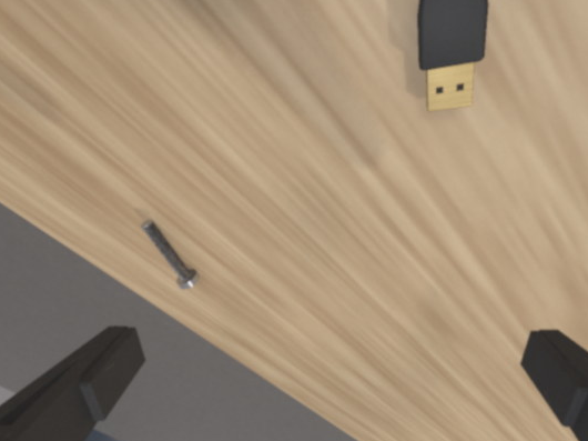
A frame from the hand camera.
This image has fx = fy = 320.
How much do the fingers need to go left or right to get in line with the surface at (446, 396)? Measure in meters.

The side offset from the fingertips to the surface at (446, 396) works out to 0.076 m to the right.

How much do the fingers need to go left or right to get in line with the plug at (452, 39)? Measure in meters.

The side offset from the fingertips to the plug at (452, 39) works out to 0.029 m to the right.

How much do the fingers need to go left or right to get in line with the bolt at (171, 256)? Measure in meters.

The side offset from the fingertips to the bolt at (171, 256) works out to 0.080 m to the left.

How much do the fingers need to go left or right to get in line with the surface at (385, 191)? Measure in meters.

The side offset from the fingertips to the surface at (385, 191) works out to 0.020 m to the right.

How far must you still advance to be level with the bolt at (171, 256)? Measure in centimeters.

The approach-axis offset between the TCP and the bolt at (171, 256) is 7.7 cm.

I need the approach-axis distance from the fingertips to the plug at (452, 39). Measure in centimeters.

Along the tool axis, the plug at (452, 39) sits beyond the tool tip by 2.8 cm.

